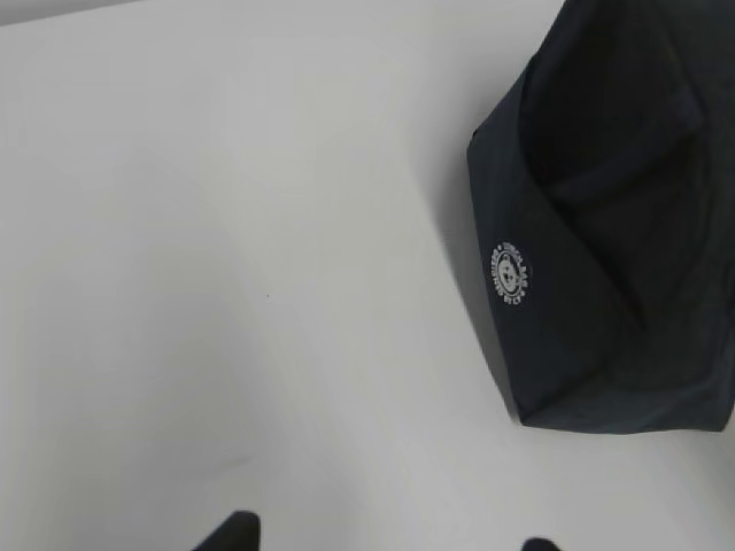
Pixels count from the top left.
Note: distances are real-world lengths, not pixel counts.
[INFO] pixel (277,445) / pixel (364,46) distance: 284 mm
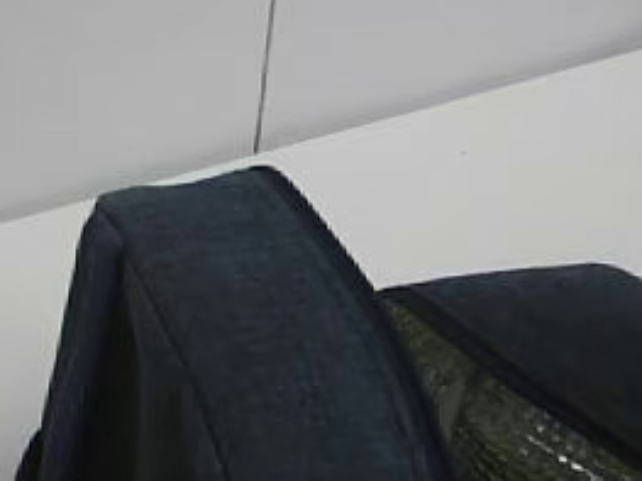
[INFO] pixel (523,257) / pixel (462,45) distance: 182 mm
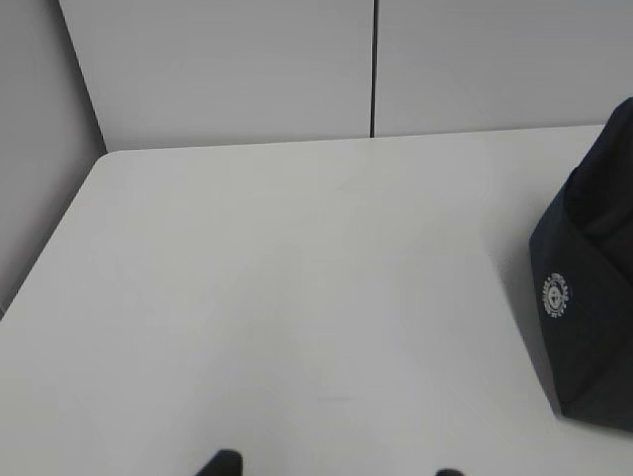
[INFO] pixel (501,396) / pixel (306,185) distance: 298 mm
